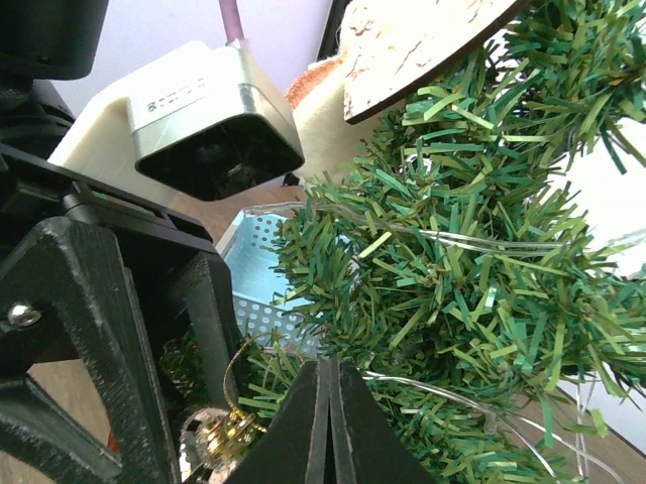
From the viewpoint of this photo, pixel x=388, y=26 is 0.13 m away.
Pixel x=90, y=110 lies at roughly 0.13 m from the camera.
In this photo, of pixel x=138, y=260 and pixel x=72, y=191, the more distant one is pixel x=138, y=260.
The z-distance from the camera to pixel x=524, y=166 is 0.12 m.
